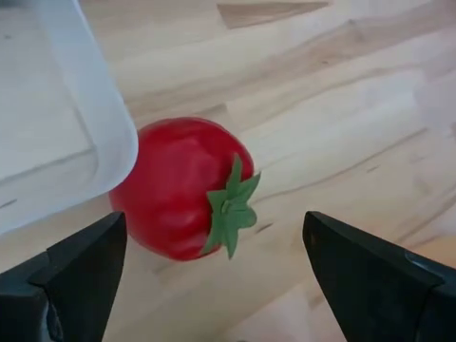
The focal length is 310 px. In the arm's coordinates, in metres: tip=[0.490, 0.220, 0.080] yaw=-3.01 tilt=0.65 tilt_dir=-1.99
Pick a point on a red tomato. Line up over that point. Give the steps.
Red tomato: at (180, 190)
Spot straight below the gripper: (196, 229)
Gap right in the image ≈ -0.008 m
Gap up in the image ≈ 0.015 m
Image right, in the arm's axes = (cos(yaw), sin(yaw)) = (cos(-3.01), sin(-3.01)) = (-0.991, -0.131)
Image up, in the arm's axes = (-sin(yaw), cos(yaw)) = (0.131, -0.991)
Move = gap right * image right + gap up * image up = -0.008 * (-0.991, -0.131) + 0.015 * (0.131, -0.991) = (0.010, -0.014) m
Target = tip + move = (0.490, 0.220) + (0.010, -0.014) = (0.500, 0.206) m
Distance to move = sqrt(0.010^2 + (-0.014)^2) = 0.017 m
Lined up already (within 0.02 m)? 0.017 < 0.02, so yes
